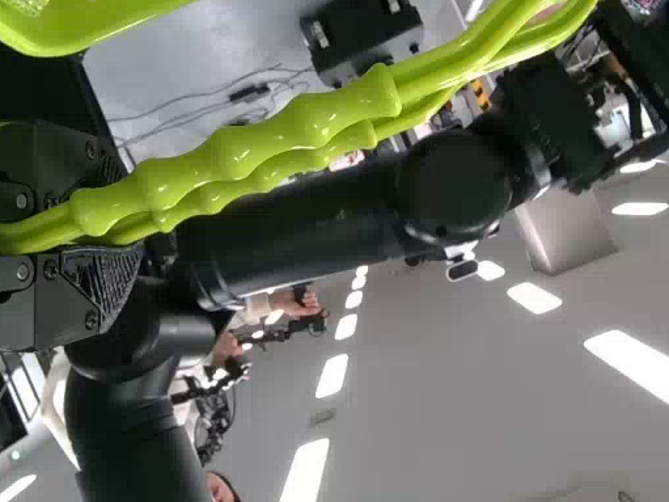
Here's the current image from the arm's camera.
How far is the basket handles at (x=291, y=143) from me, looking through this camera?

14.3 centimeters.

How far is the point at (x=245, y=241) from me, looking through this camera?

34.8 centimeters.

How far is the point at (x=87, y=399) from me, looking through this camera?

35.7 centimeters.

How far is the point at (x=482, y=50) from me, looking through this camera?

14.9 centimeters.

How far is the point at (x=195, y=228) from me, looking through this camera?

35.5 centimeters.

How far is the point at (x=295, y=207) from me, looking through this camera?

34.8 centimeters.

